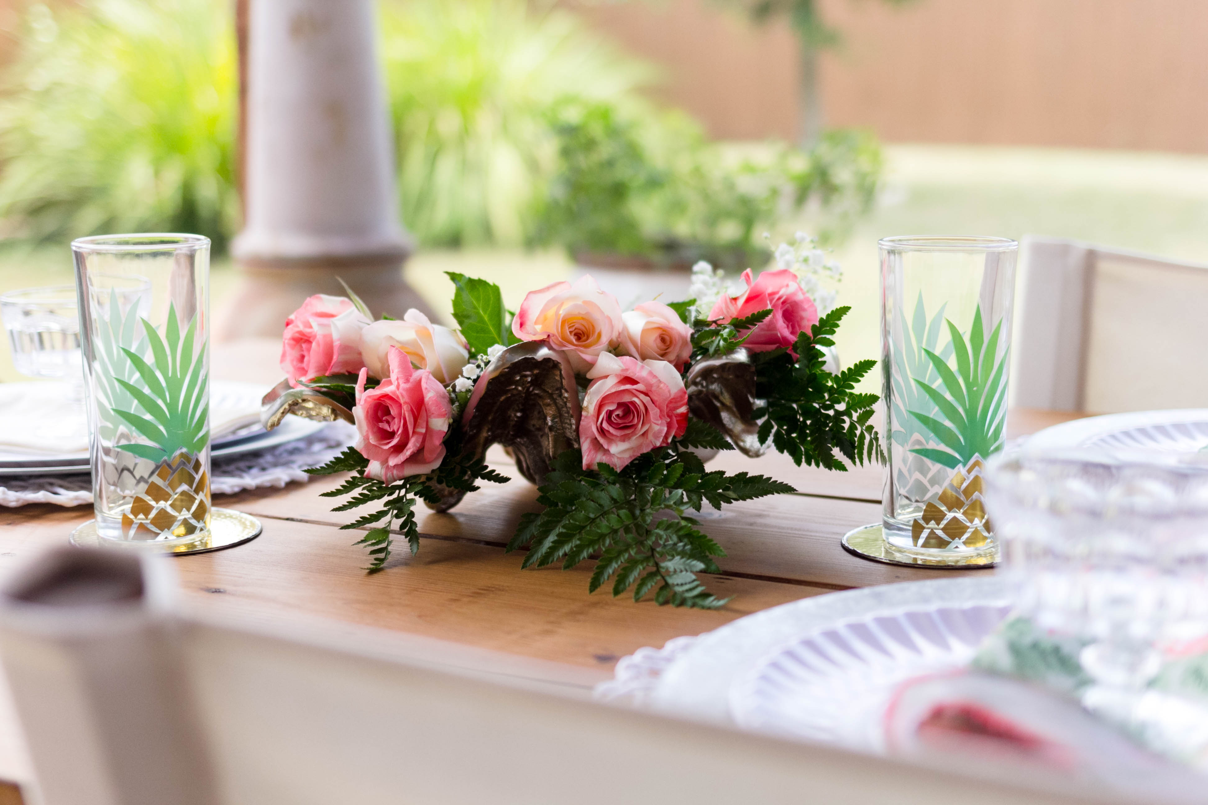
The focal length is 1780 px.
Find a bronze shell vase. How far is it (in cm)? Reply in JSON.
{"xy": [550, 407], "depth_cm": 85.9}
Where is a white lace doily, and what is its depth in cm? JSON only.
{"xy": [640, 672], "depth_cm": 69.9}
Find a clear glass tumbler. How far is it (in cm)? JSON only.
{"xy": [942, 386], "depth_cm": 82.7}
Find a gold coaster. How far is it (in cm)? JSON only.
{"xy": [217, 537], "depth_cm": 88.0}
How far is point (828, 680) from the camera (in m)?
0.641
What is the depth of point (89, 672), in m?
0.485
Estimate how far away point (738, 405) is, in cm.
87.8
